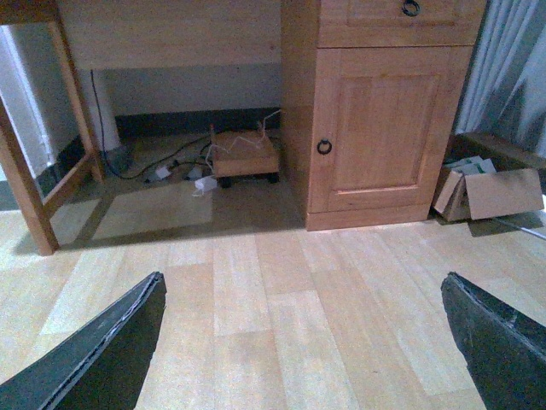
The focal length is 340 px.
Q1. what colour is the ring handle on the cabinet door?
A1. black or very dark

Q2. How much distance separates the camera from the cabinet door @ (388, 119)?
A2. 94.0 cm

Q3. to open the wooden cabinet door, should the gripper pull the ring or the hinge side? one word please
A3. ring

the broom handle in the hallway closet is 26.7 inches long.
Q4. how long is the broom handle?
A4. the broom handle is 26.7 inches long.

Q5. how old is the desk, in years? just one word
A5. unknown

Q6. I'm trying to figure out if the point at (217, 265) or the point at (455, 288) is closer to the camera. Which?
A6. the point at (455, 288)

